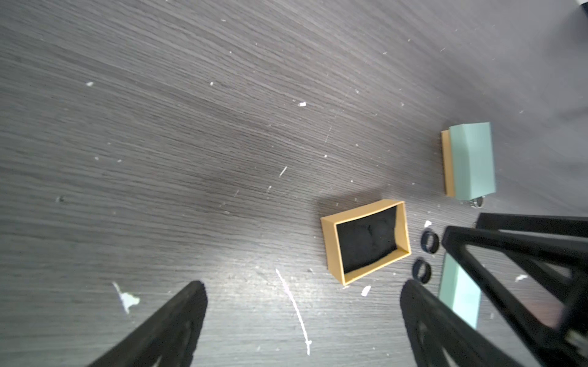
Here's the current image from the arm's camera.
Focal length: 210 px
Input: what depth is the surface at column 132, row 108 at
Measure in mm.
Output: 132 millimeters
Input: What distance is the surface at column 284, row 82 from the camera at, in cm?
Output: 17.3 centimeters
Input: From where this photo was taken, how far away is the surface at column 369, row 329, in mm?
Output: 202 millimeters
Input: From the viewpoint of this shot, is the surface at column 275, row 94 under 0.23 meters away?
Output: yes
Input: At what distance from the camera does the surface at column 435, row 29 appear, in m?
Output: 0.252 meters
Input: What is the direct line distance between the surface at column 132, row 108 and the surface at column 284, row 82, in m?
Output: 0.108 meters
